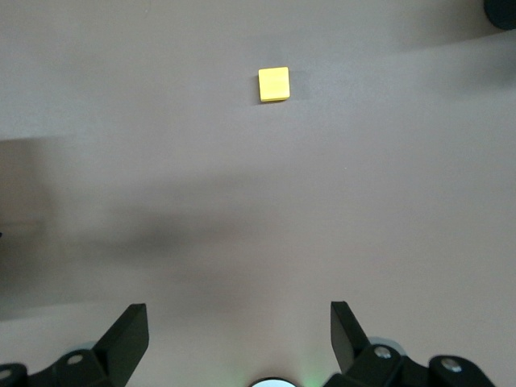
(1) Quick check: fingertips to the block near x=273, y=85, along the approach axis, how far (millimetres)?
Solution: 376 millimetres
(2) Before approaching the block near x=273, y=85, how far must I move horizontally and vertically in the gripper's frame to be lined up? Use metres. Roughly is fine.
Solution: Right by 0.04 metres, up by 0.20 metres
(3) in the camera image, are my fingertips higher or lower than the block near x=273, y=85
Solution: Lower
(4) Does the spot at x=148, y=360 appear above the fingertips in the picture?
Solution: No
